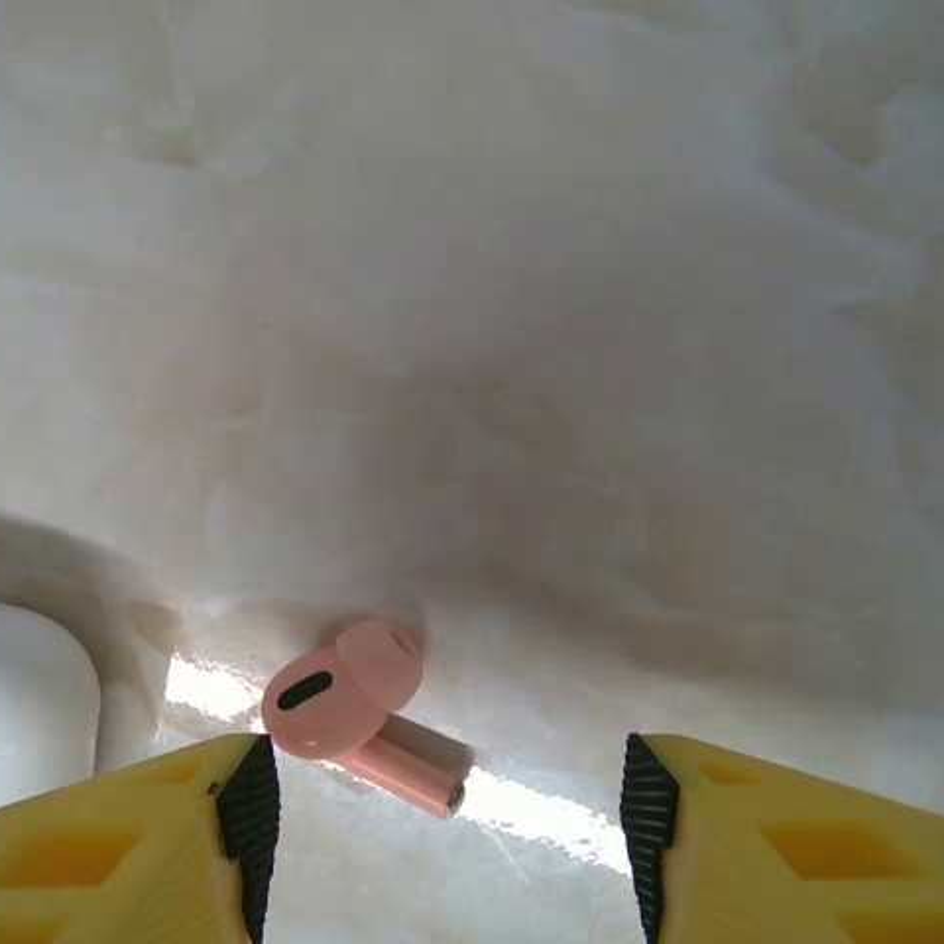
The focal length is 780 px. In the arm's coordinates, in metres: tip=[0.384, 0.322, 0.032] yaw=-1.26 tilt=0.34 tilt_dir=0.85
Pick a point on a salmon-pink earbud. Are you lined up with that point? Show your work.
Salmon-pink earbud: at (353, 708)
Going straight down, the gripper lands at: (475, 700)
Gap right in the picture ≈ -0.016 m
Gap up in the picture ≈ 0.001 m
Picture right, in the arm's axes = (cos(yaw), sin(yaw)) = (cos(-1.26), sin(-1.26)) = (0.306, -0.952)
Picture up, in the arm's axes = (-sin(yaw), cos(yaw)) = (0.952, 0.306)
Move = gap right * picture right + gap up * picture up = -0.016 * (0.306, -0.952) + 0.001 * (0.952, 0.306) = (-0.004, 0.016) m
New position = tip + move = (0.384, 0.322) + (-0.004, 0.016) = (0.380, 0.338) m
Length of the move = sqrt((-0.004)^2 + 0.016^2) = 0.016 m
Lined up (within 0.02 m)? 0.016 < 0.02, so yes
